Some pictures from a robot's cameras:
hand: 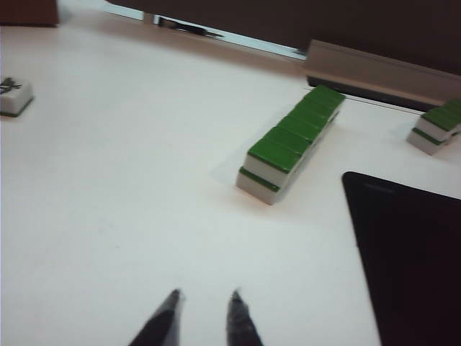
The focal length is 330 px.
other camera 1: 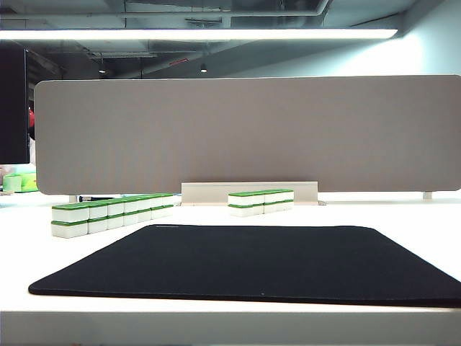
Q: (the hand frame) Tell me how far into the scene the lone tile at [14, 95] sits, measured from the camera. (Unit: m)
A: Approx. 0.322 m
